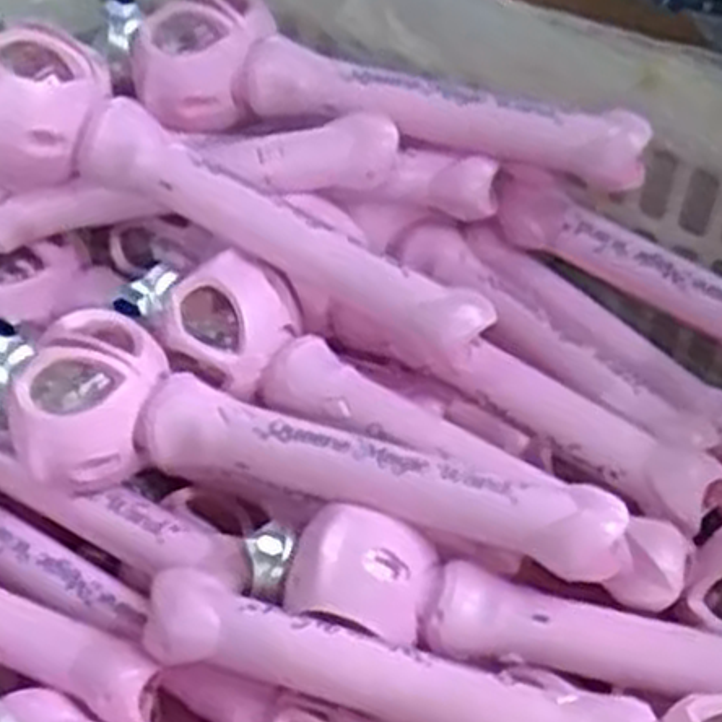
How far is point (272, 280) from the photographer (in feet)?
2.534

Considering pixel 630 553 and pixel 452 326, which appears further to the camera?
pixel 452 326

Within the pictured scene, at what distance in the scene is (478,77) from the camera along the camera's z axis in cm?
87.1

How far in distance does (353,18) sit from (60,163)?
0.230 meters

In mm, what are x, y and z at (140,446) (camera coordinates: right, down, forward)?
(-123, 48, 717)

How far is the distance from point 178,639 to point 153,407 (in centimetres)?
12.7

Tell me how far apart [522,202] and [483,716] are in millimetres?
390

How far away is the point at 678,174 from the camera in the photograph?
0.842 meters

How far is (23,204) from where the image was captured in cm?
78.2

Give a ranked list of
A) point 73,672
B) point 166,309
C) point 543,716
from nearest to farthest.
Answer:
point 543,716 → point 73,672 → point 166,309

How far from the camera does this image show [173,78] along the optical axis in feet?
2.761

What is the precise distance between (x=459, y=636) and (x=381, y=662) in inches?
2.04

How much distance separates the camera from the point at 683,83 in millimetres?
817

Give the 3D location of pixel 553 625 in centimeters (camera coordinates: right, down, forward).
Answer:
(10.0, 13.7, 65.5)

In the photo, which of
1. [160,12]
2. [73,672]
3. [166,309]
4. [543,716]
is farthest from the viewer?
[160,12]

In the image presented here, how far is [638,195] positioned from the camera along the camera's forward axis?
86.1cm

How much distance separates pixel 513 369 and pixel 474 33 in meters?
0.245

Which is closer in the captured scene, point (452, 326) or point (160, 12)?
point (452, 326)

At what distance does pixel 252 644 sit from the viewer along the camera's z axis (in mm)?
642

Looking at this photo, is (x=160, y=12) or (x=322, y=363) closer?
(x=322, y=363)

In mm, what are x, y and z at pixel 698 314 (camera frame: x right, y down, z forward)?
(222, -30, 843)

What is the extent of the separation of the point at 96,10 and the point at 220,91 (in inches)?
3.97

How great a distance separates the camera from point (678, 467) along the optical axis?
2.294ft
